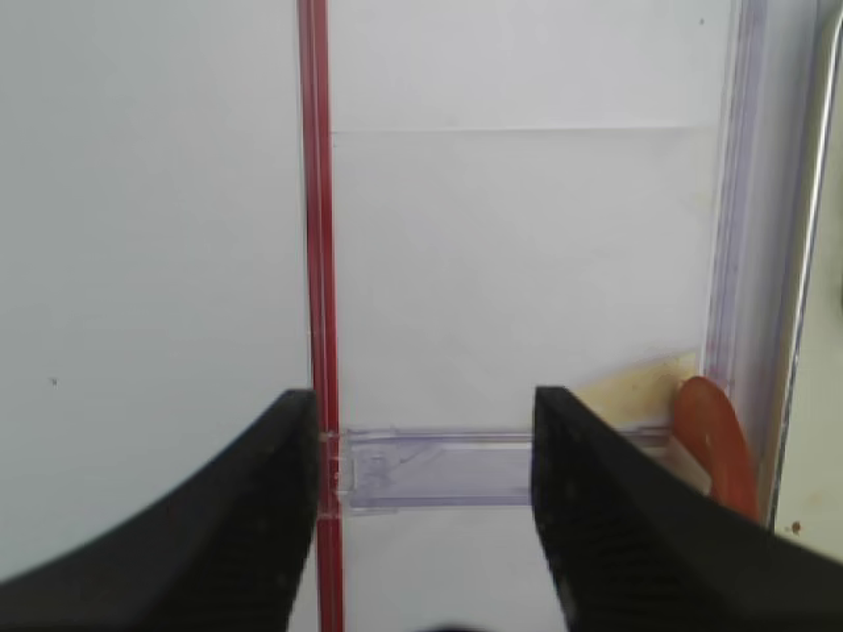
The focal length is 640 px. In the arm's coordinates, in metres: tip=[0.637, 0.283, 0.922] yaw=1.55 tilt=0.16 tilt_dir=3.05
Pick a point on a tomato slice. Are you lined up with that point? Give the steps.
Tomato slice: pixel (706, 427)
Where the gripper would land: (418, 276)
Offset right in the picture ≈ 0.105 m
Offset up in the picture ≈ -0.051 m
Picture right, in the arm's axes = (cos(yaw), sin(yaw)) = (cos(1.55), sin(1.55)) = (0.021, 1.000)
Picture up, in the arm's axes = (-sin(yaw), cos(yaw)) = (-1.000, 0.021)
Move = offset right × picture right + offset up × picture up = 0.105 × (0.021, 1.000) + (-0.051) × (-1.000, 0.021) = (0.053, 0.104) m
Target = tip + move = (0.637, 0.283) + (0.053, 0.104) = (0.690, 0.387) m
Distance to move = √(0.053² + 0.104²) = 0.117 m
Lined up (within 0.02 m)? 0.117 ≥ 0.02, so no
